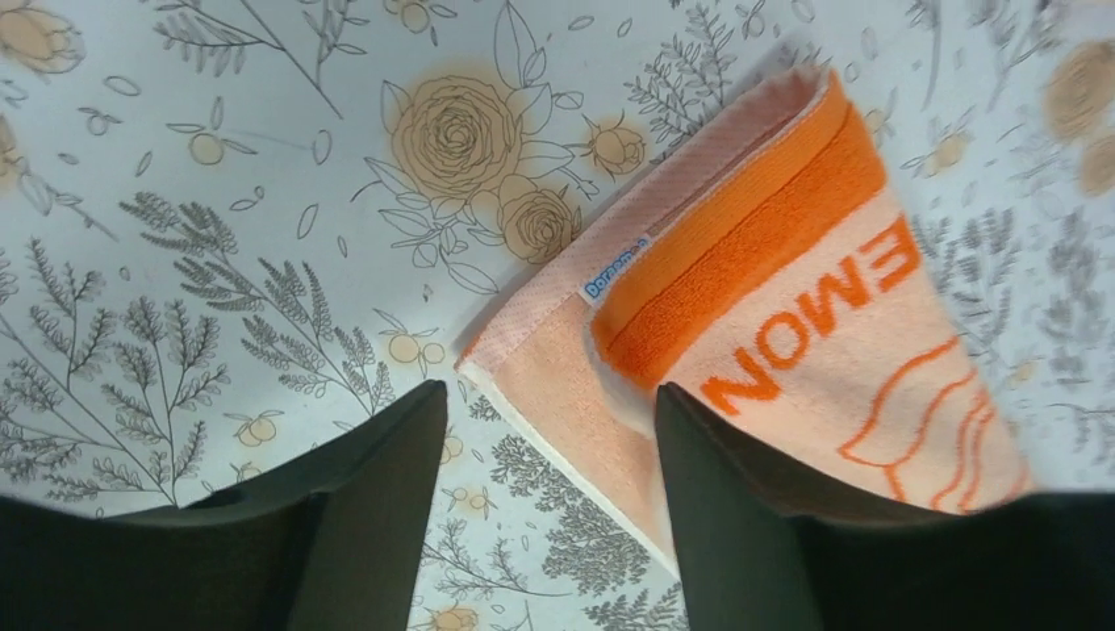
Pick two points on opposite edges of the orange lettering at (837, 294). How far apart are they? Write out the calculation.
Actual span ≈ 2.7 cm
Endpoints: (808, 319), (860, 276)
Apparent span = √((860 - 808)² + (319 - 276)²) = 67 px
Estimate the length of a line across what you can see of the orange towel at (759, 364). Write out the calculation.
Actual span ≈ 14.4 cm
Endpoints: (634, 424), (929, 283)
Apparent span = √((929 - 634)² + (424 - 283)²) = 327 px
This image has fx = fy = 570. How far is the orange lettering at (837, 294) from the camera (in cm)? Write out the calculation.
Depth = focal length × actual span / apparent span = 570 × 2.7 / 67 = 23.0 cm
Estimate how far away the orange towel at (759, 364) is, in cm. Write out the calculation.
Depth = focal length × actual span / apparent span = 570 × 14.4 / 327 = 25.1 cm
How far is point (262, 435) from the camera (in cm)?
20.9
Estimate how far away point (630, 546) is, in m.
0.27
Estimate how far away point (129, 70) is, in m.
0.16
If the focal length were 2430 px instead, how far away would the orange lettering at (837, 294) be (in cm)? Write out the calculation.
Depth = focal length × actual span / apparent span = 2430 × 2.7 / 67 = 97.9 cm
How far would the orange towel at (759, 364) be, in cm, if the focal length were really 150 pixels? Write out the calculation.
Depth = focal length × actual span / apparent span = 150 × 14.4 / 327 = 6.6 cm
